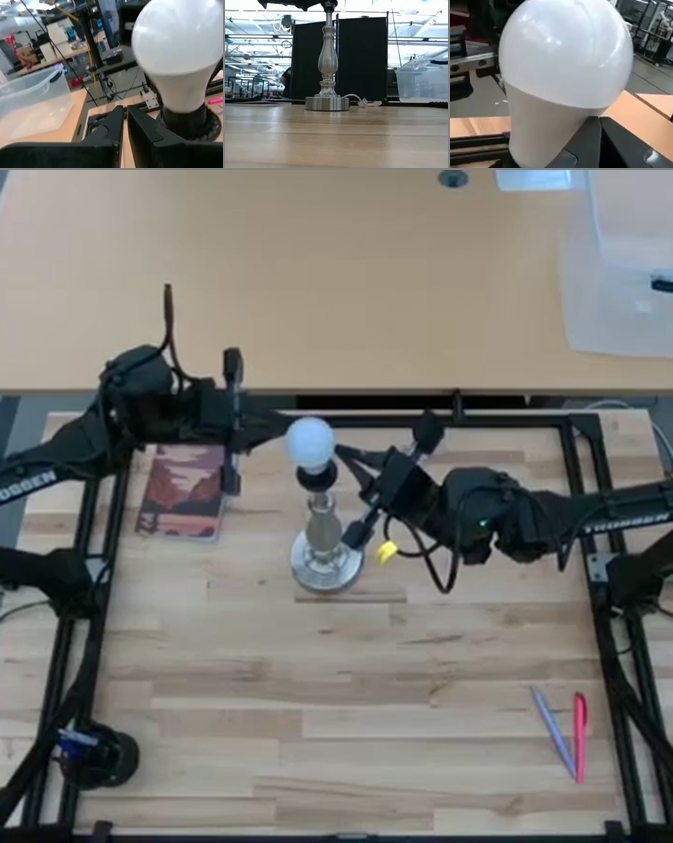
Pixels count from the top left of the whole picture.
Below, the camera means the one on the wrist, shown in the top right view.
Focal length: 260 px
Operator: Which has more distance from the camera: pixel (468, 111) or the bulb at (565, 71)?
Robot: pixel (468, 111)
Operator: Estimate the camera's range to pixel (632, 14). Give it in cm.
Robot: 573.1 cm
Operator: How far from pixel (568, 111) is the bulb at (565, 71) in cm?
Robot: 1.6 cm
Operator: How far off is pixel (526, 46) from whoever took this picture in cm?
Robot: 10.8 cm
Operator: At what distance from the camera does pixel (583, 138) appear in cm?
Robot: 8.1 cm
